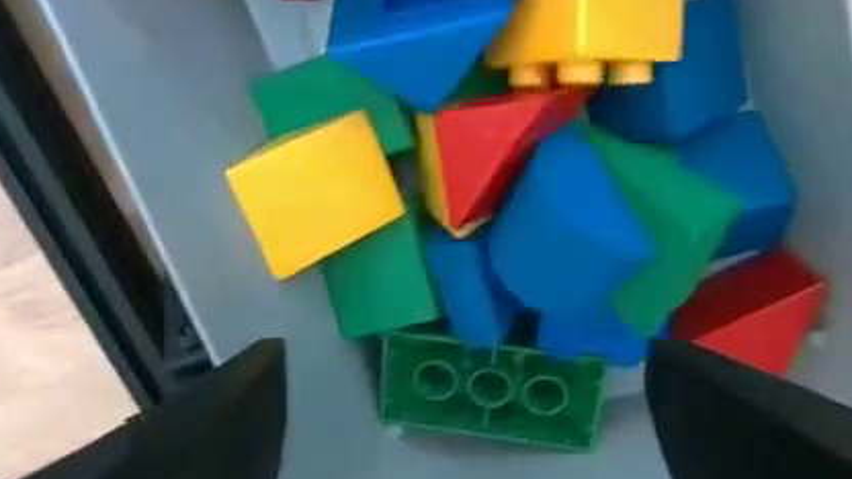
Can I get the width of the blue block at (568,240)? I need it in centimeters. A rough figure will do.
4 centimeters.
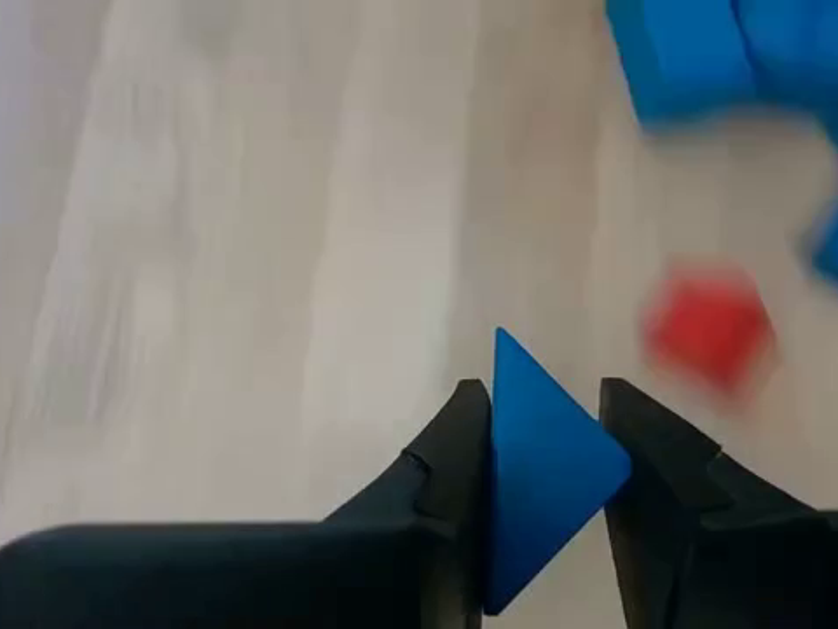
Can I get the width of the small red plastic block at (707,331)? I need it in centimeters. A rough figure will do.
4 centimeters.
